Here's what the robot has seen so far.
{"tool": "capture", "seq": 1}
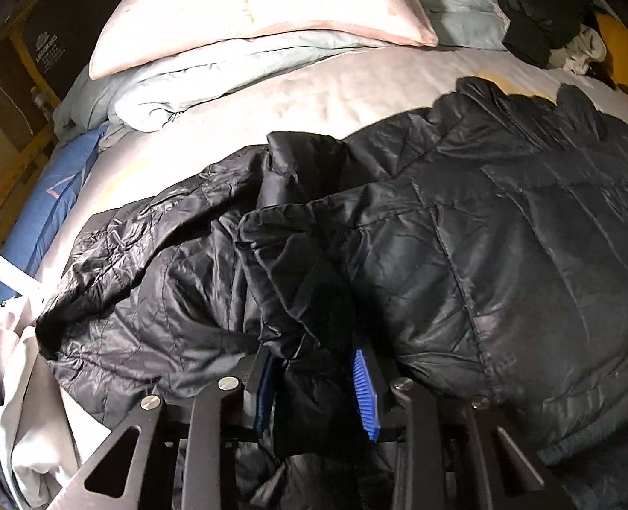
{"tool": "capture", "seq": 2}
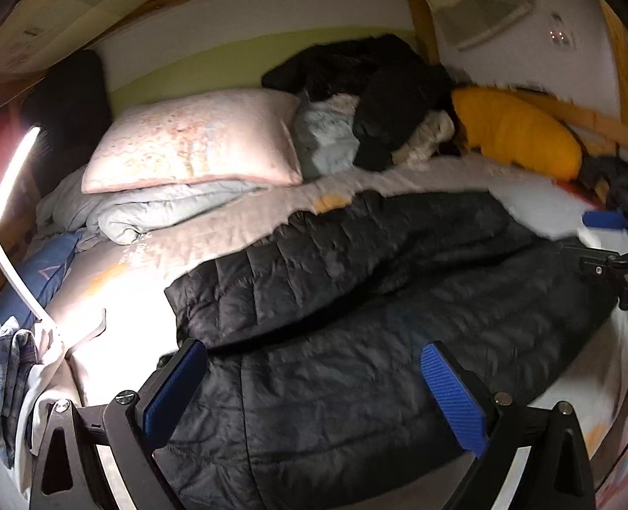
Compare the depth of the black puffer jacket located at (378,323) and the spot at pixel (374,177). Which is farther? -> the spot at pixel (374,177)
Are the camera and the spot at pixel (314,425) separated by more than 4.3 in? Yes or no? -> yes
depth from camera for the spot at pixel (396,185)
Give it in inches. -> 23.6 in
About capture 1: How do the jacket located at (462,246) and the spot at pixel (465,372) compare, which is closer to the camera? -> the spot at pixel (465,372)
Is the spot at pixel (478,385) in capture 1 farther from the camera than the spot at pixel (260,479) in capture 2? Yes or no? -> no
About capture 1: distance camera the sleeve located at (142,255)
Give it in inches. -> 6.3 in
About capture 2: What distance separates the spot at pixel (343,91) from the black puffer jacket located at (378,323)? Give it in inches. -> 32.2 in
